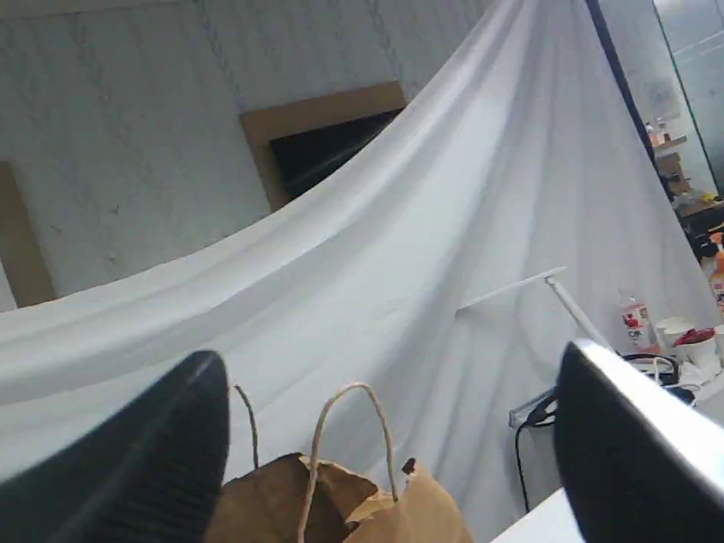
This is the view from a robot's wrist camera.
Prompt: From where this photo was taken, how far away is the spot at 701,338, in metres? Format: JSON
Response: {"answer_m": 1.573}

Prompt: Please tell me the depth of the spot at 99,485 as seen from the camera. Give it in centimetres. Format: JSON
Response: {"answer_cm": 7.6}

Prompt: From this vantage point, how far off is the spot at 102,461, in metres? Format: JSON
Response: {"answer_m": 0.082}

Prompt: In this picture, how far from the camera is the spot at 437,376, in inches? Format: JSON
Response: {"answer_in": 63.4}

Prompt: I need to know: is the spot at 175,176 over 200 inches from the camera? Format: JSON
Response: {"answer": false}

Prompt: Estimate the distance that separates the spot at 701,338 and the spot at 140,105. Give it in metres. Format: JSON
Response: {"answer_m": 2.326}

